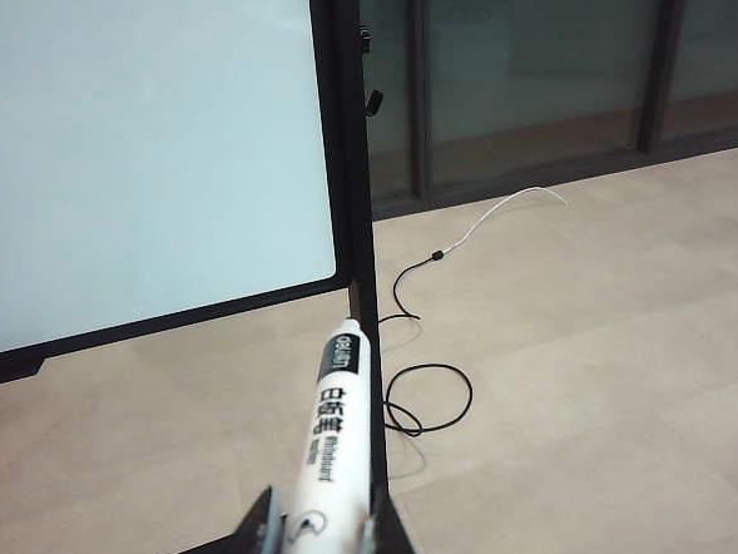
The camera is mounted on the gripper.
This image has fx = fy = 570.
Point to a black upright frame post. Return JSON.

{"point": [347, 167]}

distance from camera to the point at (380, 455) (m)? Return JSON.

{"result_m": 0.72}

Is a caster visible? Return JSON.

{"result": false}

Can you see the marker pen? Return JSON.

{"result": true}

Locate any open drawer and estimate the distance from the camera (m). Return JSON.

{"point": null, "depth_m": null}

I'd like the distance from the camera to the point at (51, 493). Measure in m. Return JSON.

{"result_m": 1.21}

